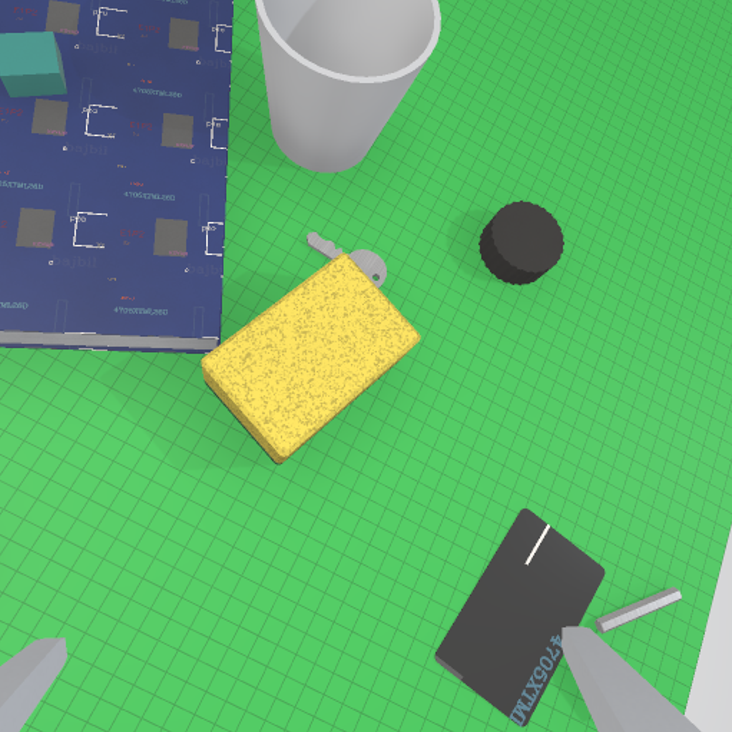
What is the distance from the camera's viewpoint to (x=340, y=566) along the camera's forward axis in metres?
0.286

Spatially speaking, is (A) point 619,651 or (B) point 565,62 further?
(B) point 565,62

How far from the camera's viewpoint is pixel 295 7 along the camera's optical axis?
29.6 centimetres

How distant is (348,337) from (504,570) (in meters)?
0.139

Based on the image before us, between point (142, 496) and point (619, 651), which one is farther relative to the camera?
point (619, 651)

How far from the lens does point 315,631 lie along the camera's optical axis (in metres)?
0.277

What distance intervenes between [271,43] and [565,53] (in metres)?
0.233

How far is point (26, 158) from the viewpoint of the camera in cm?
27.8

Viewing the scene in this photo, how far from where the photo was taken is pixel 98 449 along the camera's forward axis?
27.8 centimetres

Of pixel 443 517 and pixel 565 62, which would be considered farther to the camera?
pixel 565 62

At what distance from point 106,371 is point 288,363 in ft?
0.293

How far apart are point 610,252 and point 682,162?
9.3 cm

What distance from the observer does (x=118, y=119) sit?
292mm

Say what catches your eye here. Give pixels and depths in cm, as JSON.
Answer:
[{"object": "cup", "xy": [344, 37], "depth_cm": 32.0}, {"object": "cap", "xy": [520, 242], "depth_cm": 33.1}, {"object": "block", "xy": [30, 63], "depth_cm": 27.5}, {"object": "book", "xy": [102, 156], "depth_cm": 28.6}, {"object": "key", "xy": [360, 255], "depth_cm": 32.5}, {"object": "sponge", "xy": [308, 357], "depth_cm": 27.0}]

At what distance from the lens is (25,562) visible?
26.0 cm

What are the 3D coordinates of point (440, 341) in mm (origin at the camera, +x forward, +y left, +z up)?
(326, -40, 13)

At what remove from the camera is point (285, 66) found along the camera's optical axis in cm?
25.9

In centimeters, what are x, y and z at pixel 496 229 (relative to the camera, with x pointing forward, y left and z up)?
(33.0, -7.1, 7.4)
